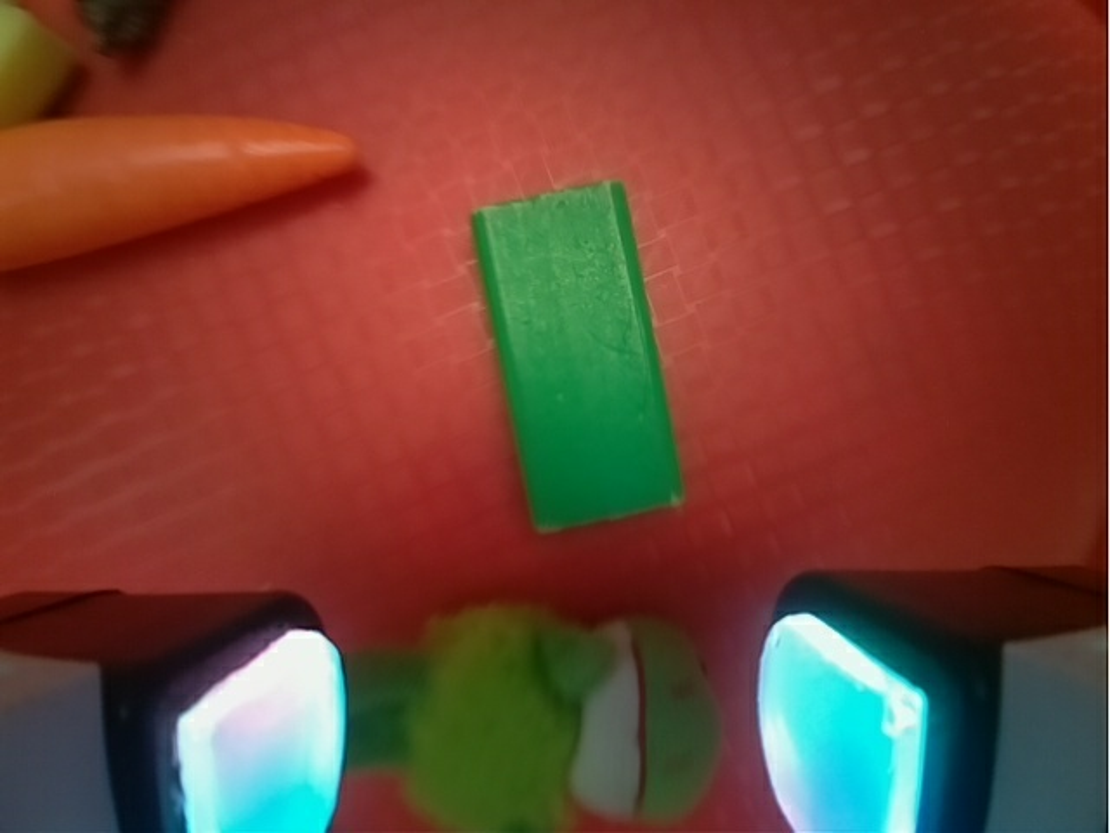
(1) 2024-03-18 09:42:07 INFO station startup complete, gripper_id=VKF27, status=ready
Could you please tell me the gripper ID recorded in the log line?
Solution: VKF27
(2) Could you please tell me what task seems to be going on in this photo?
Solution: The gripper seems to be getting ready to pick up one of the small objects below it, perhaps the rectangular block.
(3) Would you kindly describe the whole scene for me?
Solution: A rectangular block lies near the middle of a textured surface, with a smooth, tapered object that looks like a toy carrot at the left. A fuzzy item with a rounded, partly white end sits near the bottom, between two brightly lit gripper fingers. Parts of other small objects show in the top left corner.
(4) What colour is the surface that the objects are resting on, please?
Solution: The surface under the objects is red.
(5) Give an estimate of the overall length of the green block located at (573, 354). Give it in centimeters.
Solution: At full length, the green block located at (573, 354) measures close to 6.0 centimetres.
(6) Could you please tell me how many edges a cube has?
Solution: Twelve edges
